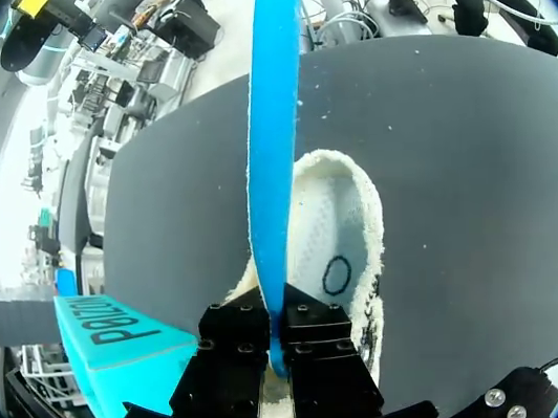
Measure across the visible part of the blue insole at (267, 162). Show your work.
Actual size ≈ 1.3 cm
Endpoints: (248, 162), (293, 164)
Size in the image = √((293 - 248)² + (164 - 162)²) = 45 px
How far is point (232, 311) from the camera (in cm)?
8.3
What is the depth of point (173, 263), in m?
0.280
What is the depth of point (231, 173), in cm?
24.7
